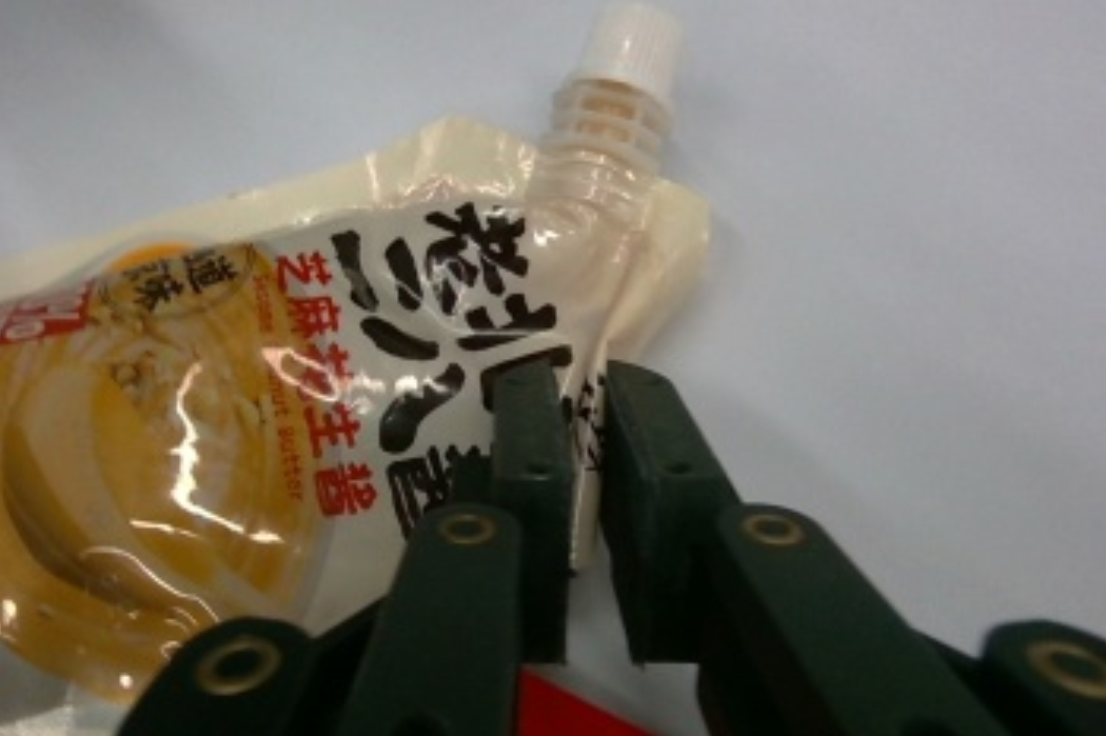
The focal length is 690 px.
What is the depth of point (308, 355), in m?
0.104
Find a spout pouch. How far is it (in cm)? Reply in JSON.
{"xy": [244, 453], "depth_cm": 9.7}
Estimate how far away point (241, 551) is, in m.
0.093
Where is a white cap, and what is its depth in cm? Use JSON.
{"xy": [627, 45], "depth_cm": 10.7}
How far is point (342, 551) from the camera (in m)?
0.081
